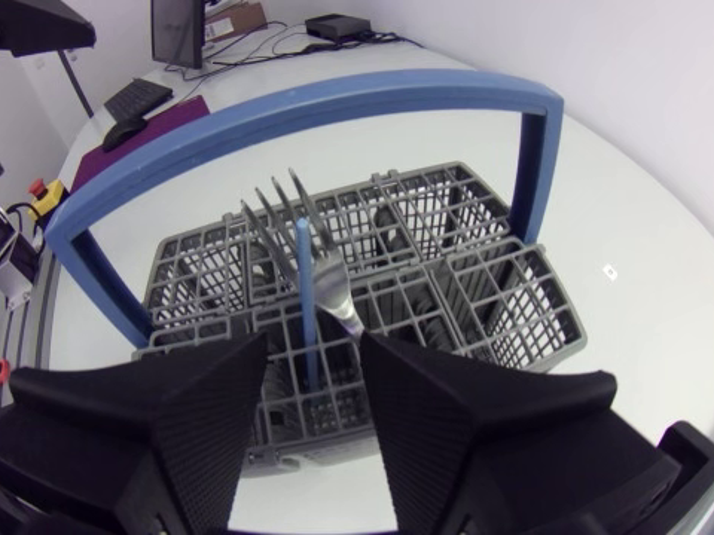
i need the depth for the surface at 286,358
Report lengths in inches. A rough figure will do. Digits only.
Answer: 6
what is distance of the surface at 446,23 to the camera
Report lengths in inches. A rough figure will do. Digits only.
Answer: 24
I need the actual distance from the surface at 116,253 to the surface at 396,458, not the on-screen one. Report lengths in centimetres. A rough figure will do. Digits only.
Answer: 44
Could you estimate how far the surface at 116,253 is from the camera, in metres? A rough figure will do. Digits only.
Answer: 0.37
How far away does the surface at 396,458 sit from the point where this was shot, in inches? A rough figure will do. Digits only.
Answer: 4
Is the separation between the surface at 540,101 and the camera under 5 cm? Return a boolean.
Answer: False
